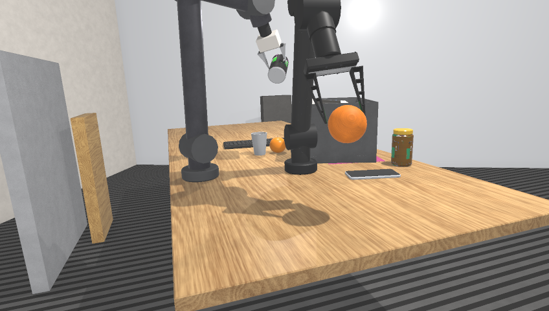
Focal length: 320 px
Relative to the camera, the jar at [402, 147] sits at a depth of 42.8 inches.
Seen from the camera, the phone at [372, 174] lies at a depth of 39.4 inches.
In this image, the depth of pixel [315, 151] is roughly 46.6 inches.
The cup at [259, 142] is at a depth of 52.8 inches.
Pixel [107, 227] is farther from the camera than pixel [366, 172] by 45.2 inches.
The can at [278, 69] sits 44.8 inches from the camera.
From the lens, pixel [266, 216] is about 29.1 inches away.
